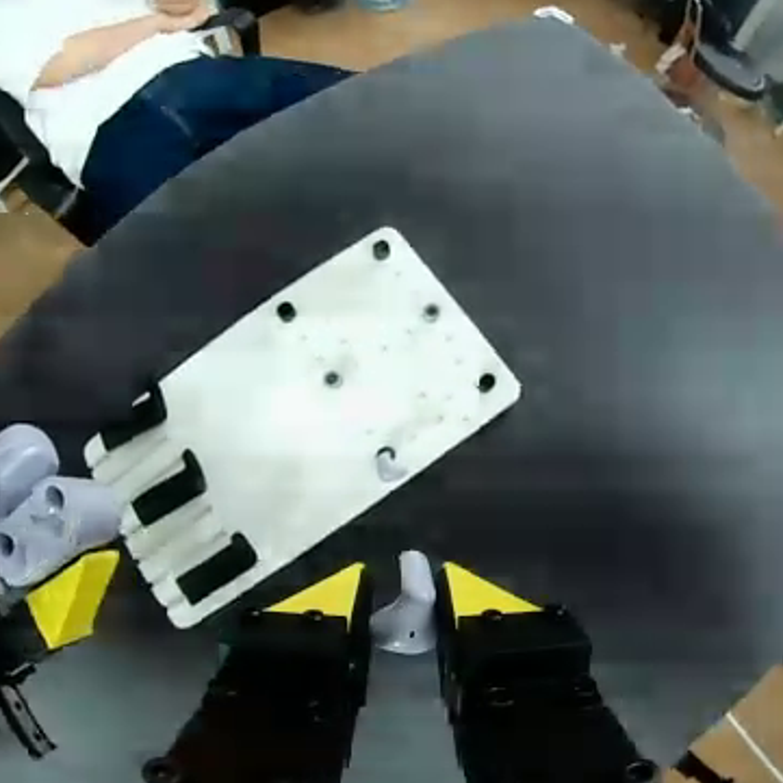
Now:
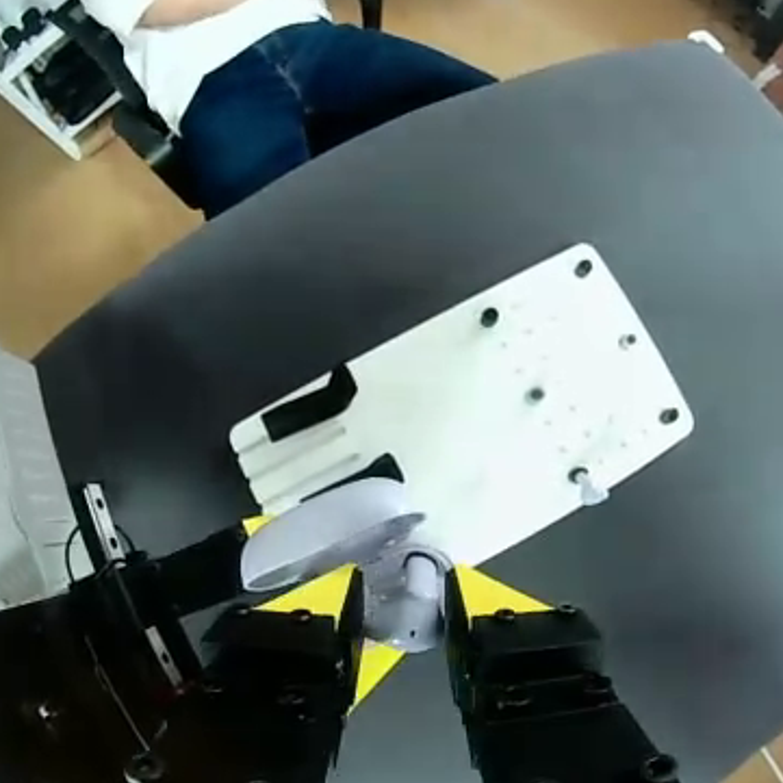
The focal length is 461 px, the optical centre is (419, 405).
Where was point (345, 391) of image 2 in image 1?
[160, 401]
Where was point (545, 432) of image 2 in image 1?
[349, 416]
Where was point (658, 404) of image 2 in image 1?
[472, 372]
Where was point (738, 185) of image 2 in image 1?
[573, 141]
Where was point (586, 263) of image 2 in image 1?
[382, 244]
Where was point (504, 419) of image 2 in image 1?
[307, 408]
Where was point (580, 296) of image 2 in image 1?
[378, 276]
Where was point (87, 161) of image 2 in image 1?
[13, 216]
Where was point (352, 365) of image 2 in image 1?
[167, 376]
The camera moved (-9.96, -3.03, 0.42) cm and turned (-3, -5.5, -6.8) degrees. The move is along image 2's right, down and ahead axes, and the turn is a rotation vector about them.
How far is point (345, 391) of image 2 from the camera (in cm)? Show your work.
Match in image 1: (160, 401)
Lens distortion: too large to triangulate
Depth: about 28.0 cm
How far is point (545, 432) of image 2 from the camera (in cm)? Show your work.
Match in image 1: (349, 416)
Lens distortion: small
Without the rotation = (349, 416) rotated by (3, 5.5, 6.8) degrees = (394, 386)
Disparity in x = 394 - 545 = -151 px
Pixels from centre = 394 - 419 = -25 px
Depth = (focal length * move right - pixels from centre * move ahead) / disparity = (461 * (-9.96) - (-25) * 0.42) / (-151) = (-4591.56 - (-10.5)) / (-151) = -4581.06 / (-151) = 30.3 cm
